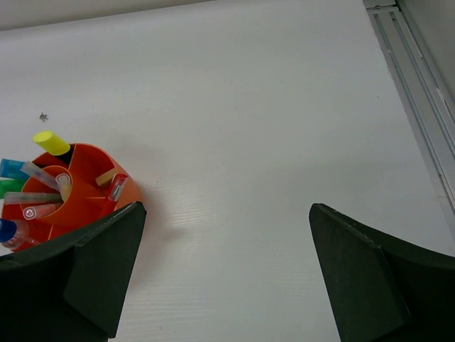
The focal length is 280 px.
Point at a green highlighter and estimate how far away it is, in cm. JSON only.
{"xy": [13, 185], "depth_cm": 33.2}
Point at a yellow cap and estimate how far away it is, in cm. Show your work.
Location: (51, 142)
Opposite edges: (46, 151), (56, 135)
Span in pixels = sqrt((56 - 46)**2 + (151 - 135)**2) = 19 px
True span ~ 2.3 cm
Distance from the camera = focal length * true span / span in pixels = 280 * 2.3 / 19 = 33.9 cm
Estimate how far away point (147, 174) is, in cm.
43.0
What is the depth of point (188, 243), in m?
0.378
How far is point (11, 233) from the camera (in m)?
0.292
